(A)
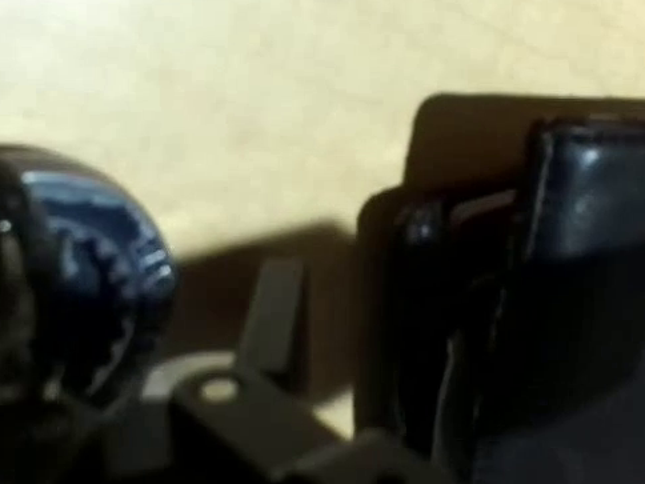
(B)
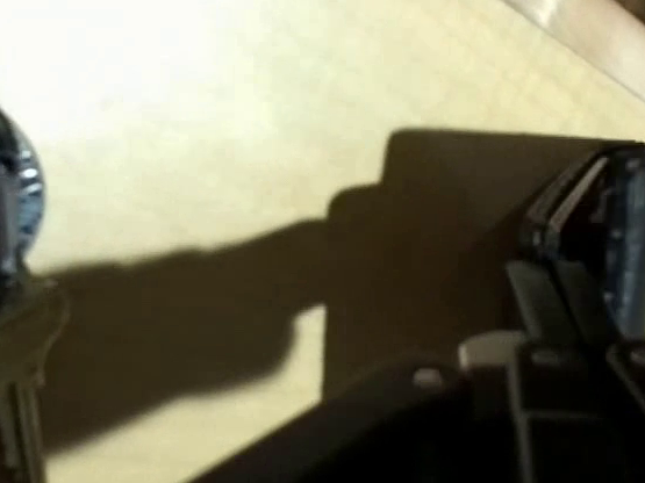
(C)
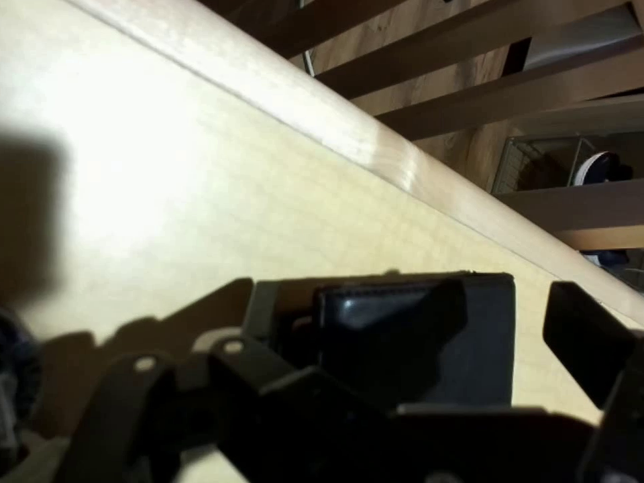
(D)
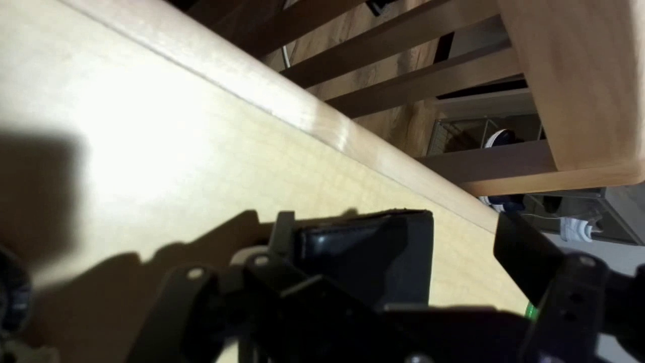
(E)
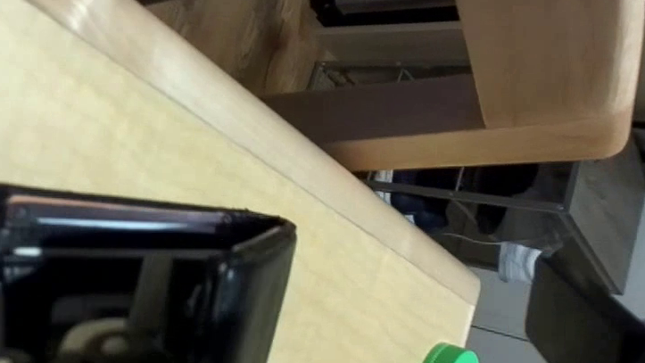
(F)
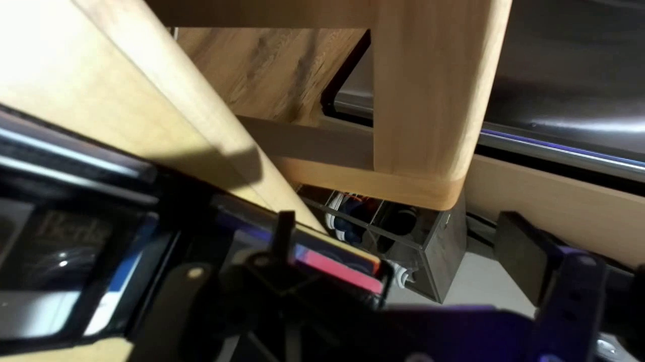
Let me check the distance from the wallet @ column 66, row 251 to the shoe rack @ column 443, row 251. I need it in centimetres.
130.5 centimetres.
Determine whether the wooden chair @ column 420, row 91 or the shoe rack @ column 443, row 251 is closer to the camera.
The wooden chair.
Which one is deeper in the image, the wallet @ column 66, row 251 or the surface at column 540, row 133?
The surface at column 540, row 133.
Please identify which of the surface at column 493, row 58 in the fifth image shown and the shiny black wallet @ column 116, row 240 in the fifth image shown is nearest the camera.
The shiny black wallet @ column 116, row 240 in the fifth image shown.
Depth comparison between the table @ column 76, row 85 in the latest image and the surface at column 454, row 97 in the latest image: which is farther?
The surface at column 454, row 97 in the latest image.
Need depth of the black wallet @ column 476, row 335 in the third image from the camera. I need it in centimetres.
17.9 centimetres.
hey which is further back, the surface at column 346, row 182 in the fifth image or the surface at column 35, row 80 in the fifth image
The surface at column 346, row 182 in the fifth image.
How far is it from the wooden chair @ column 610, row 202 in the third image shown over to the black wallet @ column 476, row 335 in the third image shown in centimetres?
18.8 centimetres.
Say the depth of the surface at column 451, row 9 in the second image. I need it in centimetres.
21.7 centimetres.
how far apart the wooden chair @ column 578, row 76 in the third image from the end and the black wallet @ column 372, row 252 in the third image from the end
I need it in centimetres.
17.2 centimetres.
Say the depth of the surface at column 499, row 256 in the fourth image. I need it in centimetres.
15.6 centimetres.
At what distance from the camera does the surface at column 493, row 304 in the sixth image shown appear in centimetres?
142.0 centimetres.
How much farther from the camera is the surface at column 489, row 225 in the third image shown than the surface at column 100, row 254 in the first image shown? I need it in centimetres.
10.2 centimetres.
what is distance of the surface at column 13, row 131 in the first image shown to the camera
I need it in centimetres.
13.6 centimetres.
